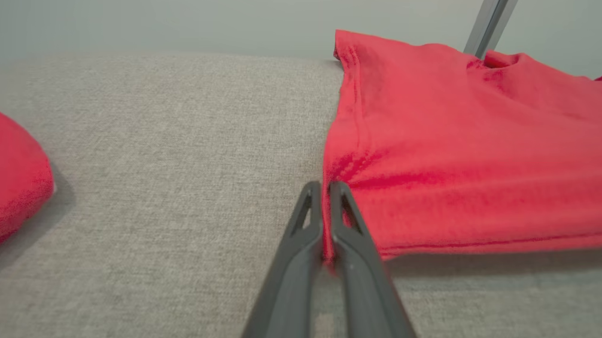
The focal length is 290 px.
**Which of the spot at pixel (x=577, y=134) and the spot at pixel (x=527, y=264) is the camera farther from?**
spot at pixel (x=577, y=134)

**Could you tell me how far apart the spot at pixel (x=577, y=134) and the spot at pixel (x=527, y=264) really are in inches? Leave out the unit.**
4.0

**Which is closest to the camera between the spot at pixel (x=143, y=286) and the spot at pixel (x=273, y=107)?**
spot at pixel (x=143, y=286)

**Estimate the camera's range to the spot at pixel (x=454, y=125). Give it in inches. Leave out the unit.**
6.5

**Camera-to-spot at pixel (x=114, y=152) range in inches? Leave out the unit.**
6.7

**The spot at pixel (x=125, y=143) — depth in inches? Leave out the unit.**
6.9

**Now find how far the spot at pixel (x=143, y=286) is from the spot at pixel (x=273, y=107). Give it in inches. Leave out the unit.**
5.0

